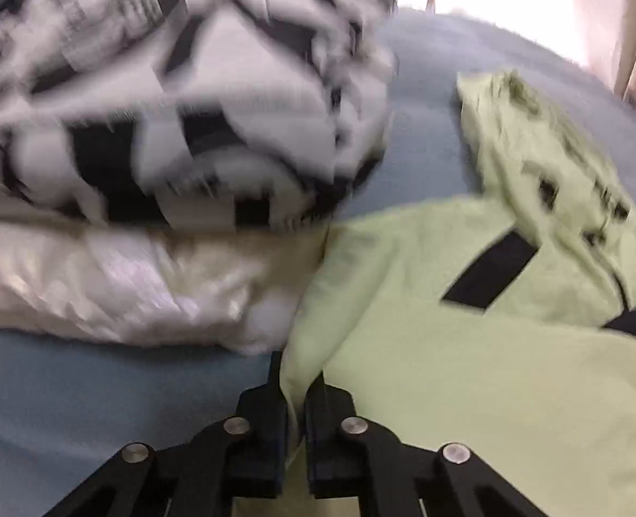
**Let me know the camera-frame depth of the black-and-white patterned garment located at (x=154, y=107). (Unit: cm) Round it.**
Its depth is about 8 cm.

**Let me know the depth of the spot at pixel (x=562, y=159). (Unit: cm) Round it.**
Its depth is about 25 cm.

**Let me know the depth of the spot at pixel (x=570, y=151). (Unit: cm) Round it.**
Its depth is about 28 cm.

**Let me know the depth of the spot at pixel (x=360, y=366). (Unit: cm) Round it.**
Its depth is about 13 cm.

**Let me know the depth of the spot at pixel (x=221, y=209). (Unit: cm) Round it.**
Its depth is about 10 cm.

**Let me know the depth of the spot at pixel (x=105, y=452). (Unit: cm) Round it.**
Its depth is about 11 cm.

